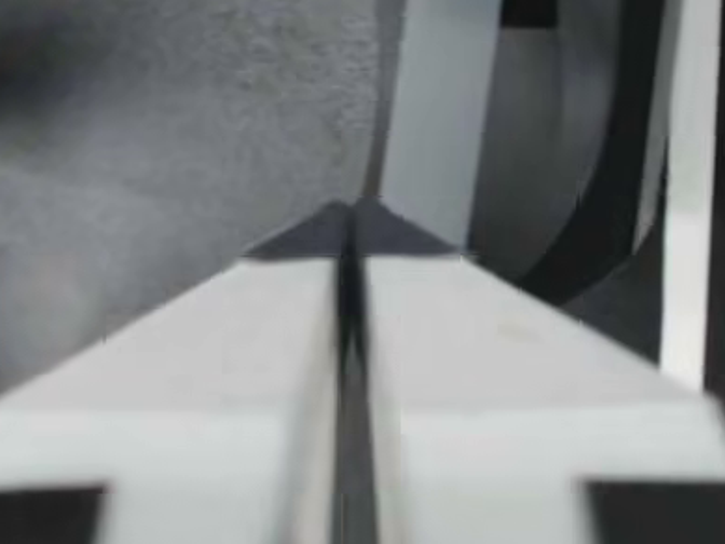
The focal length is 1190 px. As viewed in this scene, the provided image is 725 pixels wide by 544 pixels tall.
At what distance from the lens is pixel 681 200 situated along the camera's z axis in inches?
10.16

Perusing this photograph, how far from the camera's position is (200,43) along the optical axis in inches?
12.67

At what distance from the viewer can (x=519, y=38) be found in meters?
0.23

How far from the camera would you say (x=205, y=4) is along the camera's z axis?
0.32 m

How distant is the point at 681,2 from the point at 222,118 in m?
0.13

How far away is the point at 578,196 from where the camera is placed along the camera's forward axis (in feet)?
0.72

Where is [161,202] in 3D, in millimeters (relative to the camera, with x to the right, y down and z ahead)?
(-58, -20, 340)

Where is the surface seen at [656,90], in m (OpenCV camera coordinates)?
(0.059, -0.036, 0.238)

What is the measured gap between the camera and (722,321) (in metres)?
0.26

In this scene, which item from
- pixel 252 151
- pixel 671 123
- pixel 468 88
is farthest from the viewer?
pixel 252 151

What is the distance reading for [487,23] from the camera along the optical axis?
0.711 feet

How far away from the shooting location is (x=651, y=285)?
0.870 feet

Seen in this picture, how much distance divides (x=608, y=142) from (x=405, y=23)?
0.146 ft

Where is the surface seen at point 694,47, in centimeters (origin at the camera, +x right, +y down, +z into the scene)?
(7.0, -4.8, 25.1)

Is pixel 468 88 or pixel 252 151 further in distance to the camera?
pixel 252 151

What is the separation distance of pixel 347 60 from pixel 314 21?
0.01 m

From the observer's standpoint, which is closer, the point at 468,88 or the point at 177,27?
the point at 468,88

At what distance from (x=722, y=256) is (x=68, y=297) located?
203 mm

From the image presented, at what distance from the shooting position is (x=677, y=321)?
263mm

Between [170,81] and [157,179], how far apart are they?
0.095ft

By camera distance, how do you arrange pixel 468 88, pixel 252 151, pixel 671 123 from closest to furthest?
pixel 468 88, pixel 671 123, pixel 252 151

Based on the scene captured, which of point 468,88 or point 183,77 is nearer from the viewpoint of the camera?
point 468,88

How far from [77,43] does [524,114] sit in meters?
0.17
